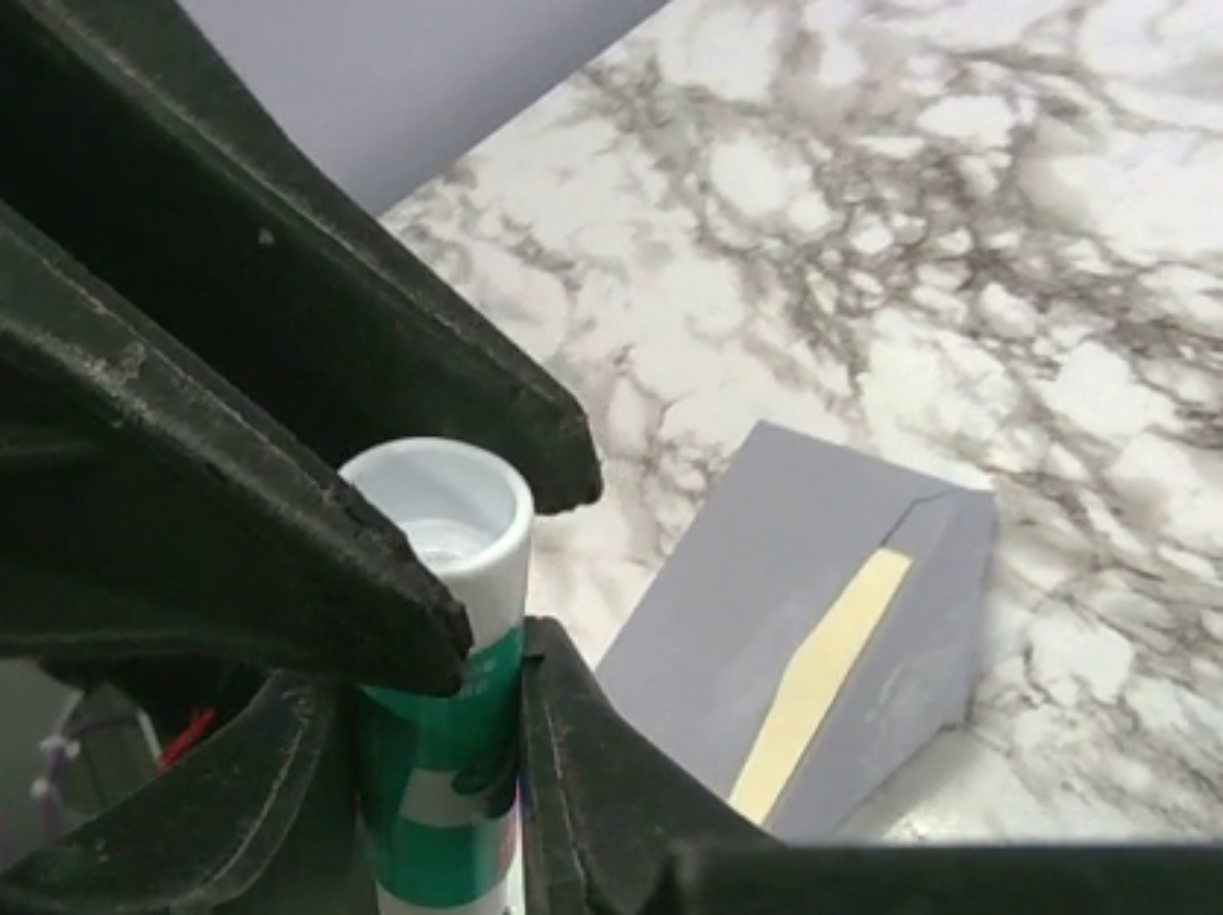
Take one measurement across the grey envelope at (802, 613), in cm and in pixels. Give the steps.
True size ≈ 15.6 cm
Opposite edges: (685, 537), (960, 715)
Size in the image = √((960 - 685)² + (715 - 537)²) = 328 px
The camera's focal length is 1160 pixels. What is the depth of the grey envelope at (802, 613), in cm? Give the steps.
Depth = focal length · true size / size in the image = 1160 · 15.6 / 328 = 55.2 cm
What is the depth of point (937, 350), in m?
0.577
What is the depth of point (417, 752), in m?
0.100
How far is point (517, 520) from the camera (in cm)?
10.7
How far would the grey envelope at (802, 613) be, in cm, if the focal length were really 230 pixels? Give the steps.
Depth = focal length · true size / size in the image = 230 · 15.6 / 328 = 10.9 cm
